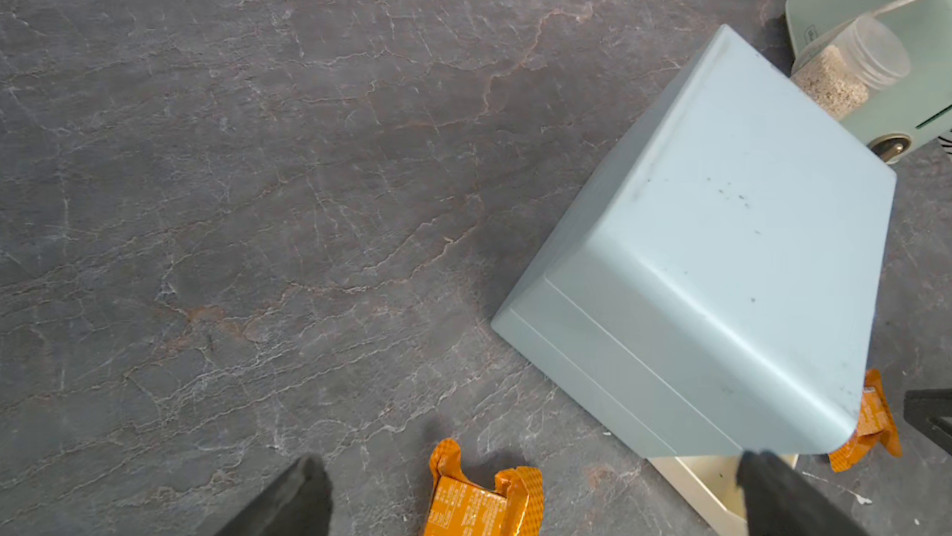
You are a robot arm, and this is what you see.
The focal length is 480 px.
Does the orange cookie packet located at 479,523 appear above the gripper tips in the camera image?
no
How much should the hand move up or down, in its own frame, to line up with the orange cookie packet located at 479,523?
down 175 mm
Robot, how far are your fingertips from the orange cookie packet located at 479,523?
202 mm
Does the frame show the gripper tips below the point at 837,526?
no
